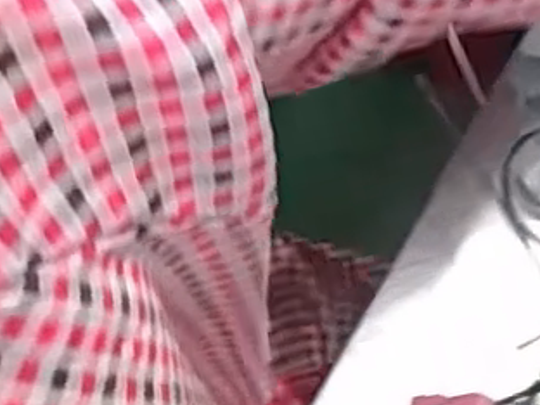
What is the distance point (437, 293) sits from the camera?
0.509 metres

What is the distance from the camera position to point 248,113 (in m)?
0.214

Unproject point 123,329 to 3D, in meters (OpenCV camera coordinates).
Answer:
(-0.029, 0.025, 0.220)

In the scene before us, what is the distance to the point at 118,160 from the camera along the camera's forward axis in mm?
206

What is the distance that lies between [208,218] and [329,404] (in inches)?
11.10

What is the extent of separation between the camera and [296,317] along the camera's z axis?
0.561m

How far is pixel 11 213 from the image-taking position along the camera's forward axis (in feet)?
0.608

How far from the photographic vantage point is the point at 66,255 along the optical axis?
0.198m

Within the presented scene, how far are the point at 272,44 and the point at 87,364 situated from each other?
0.281 ft

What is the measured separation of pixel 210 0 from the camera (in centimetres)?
19.8

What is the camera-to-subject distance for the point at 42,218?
0.192 meters

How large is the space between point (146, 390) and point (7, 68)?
83mm

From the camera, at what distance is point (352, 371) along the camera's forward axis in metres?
0.503

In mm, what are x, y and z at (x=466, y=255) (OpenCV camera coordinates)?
(94, 25, 509)

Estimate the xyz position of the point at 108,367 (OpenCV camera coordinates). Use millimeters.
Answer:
(-31, 32, 216)
